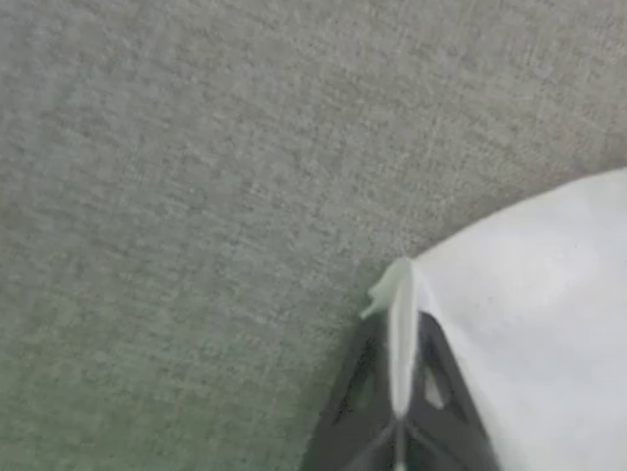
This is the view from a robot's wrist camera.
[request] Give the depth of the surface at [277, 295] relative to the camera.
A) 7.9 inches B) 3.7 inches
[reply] B
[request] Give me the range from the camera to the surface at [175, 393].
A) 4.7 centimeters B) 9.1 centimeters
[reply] B
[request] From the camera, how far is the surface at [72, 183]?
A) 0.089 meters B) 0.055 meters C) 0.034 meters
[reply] A
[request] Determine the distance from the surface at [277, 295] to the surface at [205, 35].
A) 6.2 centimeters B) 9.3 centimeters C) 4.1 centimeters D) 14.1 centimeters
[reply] C
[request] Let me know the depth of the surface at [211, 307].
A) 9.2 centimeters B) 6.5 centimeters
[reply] A
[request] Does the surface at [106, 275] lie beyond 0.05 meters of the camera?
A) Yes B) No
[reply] A
